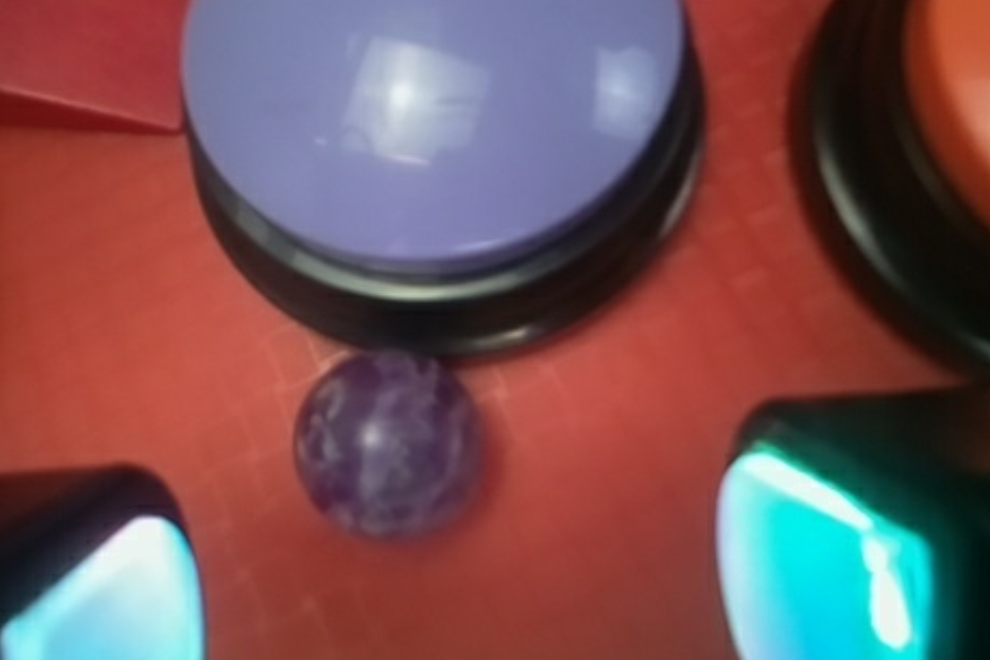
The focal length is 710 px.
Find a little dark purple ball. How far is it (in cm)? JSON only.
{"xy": [387, 430], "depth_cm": 9.1}
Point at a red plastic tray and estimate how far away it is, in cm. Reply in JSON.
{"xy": [555, 628], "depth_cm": 10.7}
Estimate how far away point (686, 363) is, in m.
0.116
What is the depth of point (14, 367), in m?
0.125
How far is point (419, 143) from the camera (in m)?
0.092
